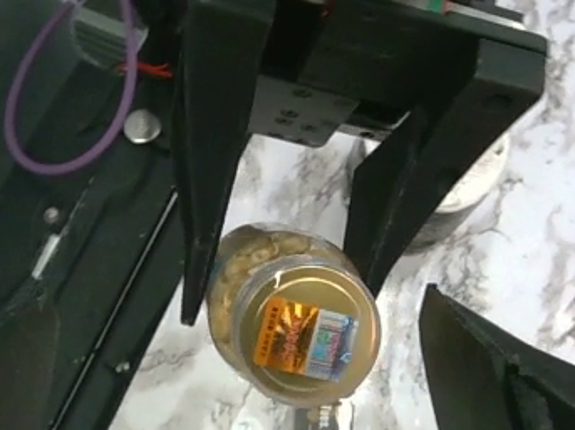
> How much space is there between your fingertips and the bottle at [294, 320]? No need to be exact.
~3 centimeters
